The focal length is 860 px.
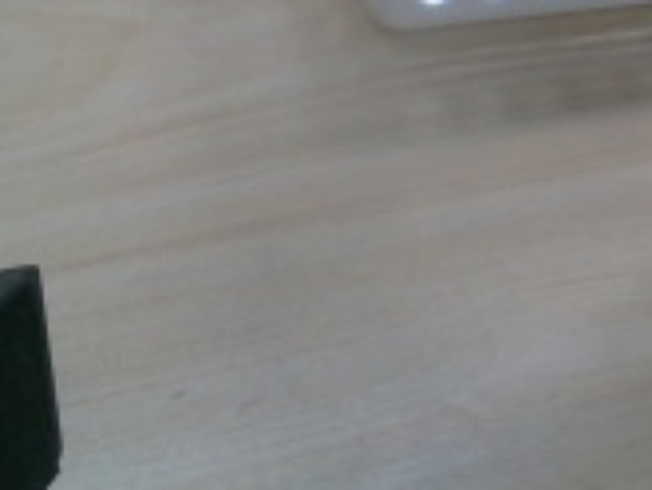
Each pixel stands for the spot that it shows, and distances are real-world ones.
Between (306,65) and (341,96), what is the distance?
12mm

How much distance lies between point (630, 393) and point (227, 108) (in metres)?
0.102

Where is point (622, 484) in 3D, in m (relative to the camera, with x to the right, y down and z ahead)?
(0.050, 0.041, 0.143)

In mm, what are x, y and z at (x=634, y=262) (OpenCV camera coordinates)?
(62, 4, 170)

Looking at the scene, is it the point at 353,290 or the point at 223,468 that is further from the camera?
the point at 353,290

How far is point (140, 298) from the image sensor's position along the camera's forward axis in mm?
162

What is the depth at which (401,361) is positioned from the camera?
0.155m

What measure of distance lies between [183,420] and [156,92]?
0.255ft

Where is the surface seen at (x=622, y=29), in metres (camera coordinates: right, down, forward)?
(0.073, -0.053, 0.208)

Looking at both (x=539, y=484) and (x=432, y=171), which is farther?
(x=432, y=171)

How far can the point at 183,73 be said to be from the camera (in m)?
0.194

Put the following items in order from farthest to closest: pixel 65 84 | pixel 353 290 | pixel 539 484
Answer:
pixel 65 84
pixel 353 290
pixel 539 484

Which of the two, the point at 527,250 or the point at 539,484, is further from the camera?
the point at 527,250

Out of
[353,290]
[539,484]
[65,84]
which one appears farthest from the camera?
[65,84]

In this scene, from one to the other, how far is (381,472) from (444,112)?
0.084 metres

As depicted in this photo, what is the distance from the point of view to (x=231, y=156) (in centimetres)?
18.1

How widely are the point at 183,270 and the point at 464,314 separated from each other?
0.177 feet

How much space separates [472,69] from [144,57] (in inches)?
2.96

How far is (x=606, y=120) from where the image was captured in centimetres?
19.1

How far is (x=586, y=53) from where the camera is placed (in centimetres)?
20.3

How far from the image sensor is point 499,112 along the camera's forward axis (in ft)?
0.626

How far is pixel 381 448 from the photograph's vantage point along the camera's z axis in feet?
0.479

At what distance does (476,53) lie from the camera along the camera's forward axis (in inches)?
7.93
